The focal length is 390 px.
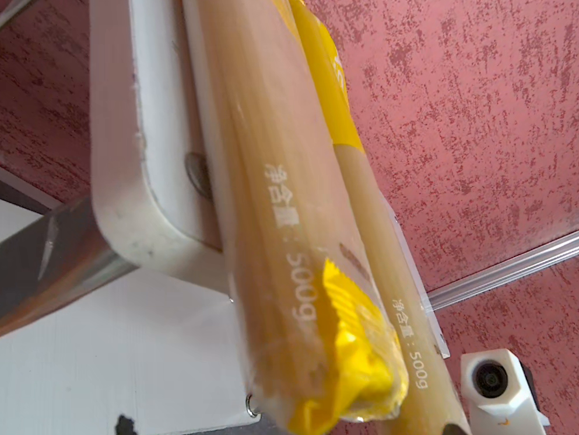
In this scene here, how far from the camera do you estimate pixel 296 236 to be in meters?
0.07

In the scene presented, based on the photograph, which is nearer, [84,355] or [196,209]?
[196,209]

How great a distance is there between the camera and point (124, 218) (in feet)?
0.27

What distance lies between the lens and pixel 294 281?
0.07 metres

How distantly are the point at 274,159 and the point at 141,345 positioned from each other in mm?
411

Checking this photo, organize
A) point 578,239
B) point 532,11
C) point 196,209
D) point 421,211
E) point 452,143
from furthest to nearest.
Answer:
point 578,239 → point 421,211 → point 452,143 → point 532,11 → point 196,209

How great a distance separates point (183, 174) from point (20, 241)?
67mm

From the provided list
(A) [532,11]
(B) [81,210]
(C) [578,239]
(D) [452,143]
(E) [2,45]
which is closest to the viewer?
(B) [81,210]

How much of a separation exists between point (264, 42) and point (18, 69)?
0.39 meters

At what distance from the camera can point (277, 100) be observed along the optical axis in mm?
95

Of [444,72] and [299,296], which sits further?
[444,72]

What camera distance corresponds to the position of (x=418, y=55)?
1.416 ft

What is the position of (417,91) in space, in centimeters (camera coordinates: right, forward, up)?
(15.1, 46.8, 13.9)

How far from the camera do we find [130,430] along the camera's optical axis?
8.9 cm

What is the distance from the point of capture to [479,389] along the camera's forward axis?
0.25 m

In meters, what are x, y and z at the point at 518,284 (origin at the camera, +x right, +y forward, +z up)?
(0.509, 0.874, -0.141)

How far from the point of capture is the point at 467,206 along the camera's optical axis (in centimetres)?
67.4

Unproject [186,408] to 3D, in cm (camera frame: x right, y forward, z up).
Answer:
(-11.9, 45.3, -20.7)

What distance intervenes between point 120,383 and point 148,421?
0.05 m

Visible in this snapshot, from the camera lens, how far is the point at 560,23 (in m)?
0.43

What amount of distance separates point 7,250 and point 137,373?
13.08 inches

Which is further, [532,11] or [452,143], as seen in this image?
[452,143]
